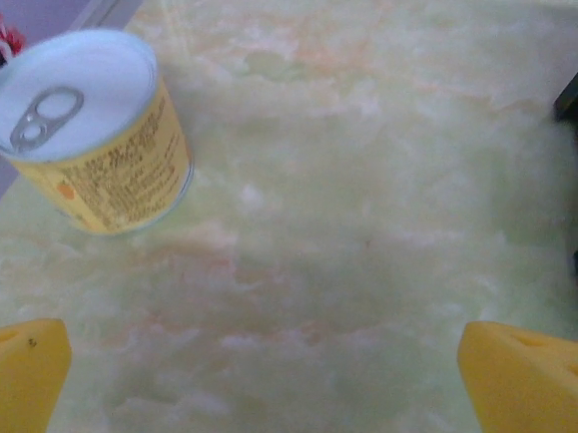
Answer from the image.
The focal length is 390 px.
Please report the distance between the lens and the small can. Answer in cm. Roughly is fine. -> 15 cm
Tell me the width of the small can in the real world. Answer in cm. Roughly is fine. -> 7 cm
